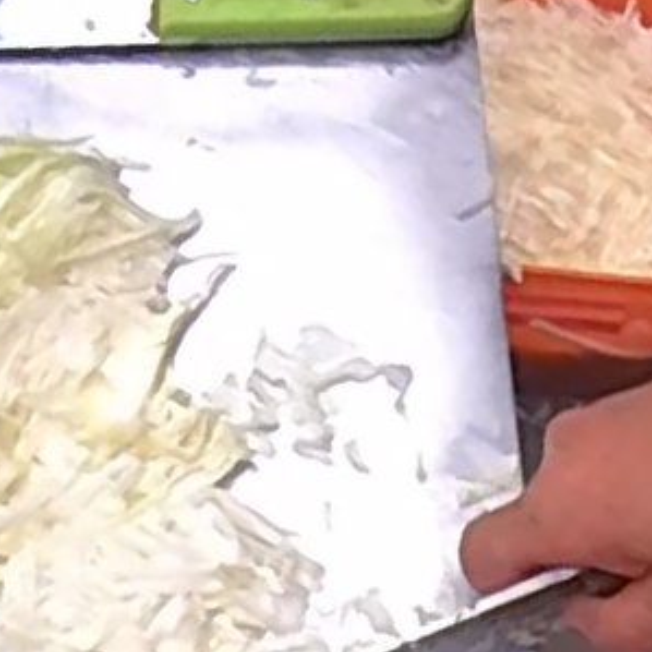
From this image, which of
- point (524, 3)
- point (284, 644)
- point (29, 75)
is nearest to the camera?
point (284, 644)

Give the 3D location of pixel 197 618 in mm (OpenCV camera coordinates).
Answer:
(-41, 93, 466)

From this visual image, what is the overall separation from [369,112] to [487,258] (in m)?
0.069

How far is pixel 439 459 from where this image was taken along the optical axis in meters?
0.500

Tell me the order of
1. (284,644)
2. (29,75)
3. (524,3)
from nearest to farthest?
1. (284,644)
2. (29,75)
3. (524,3)

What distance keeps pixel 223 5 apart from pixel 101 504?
0.182 metres

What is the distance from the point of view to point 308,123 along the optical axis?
1.747 feet

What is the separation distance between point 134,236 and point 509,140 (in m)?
0.656

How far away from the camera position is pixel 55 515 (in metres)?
0.471

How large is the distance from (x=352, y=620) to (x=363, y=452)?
57mm

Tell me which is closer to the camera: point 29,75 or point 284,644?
point 284,644

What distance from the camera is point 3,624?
0.464 meters

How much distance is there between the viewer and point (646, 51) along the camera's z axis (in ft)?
3.836

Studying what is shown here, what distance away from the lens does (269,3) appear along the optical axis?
527mm

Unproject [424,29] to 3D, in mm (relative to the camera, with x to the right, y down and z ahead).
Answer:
(35, -105, 529)

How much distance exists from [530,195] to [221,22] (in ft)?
2.034

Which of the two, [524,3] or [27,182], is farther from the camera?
[524,3]

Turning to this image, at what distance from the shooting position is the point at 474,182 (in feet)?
1.742

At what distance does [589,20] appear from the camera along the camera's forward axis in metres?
1.170

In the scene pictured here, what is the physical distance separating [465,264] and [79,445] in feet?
0.483

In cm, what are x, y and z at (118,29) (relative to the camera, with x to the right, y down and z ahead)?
(-7.4, -10.6, 53.8)

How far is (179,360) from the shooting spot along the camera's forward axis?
0.508 meters
